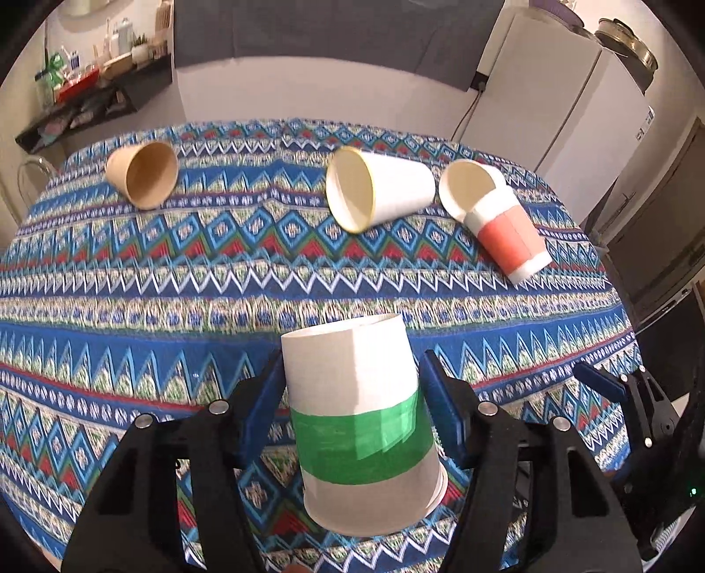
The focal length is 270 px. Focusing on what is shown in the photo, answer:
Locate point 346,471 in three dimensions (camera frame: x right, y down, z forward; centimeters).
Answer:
(-0.2, 6.8, 8.4)

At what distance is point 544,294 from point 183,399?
37.1 centimetres

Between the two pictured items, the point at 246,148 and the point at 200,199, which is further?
the point at 246,148

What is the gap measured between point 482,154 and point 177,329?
553 mm

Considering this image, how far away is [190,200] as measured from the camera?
0.771 ft

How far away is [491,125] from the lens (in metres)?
0.848

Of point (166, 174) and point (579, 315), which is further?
point (579, 315)

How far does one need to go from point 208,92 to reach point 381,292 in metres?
1.051

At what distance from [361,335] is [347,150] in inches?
7.08

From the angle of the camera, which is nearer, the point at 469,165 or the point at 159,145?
the point at 159,145

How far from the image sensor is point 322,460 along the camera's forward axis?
88 millimetres

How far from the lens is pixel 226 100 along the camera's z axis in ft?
2.525

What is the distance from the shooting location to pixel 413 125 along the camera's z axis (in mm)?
995

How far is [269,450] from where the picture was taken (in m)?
0.141

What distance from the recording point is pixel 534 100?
1.991ft

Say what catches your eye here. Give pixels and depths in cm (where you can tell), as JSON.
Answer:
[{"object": "patterned tablecloth", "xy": [220, 282], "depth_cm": 19.5}, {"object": "orange band", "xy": [502, 225]}, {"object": "green band", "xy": [359, 423]}]

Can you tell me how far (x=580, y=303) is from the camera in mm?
281

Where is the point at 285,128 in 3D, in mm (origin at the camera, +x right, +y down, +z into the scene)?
(-93, -223, 328)
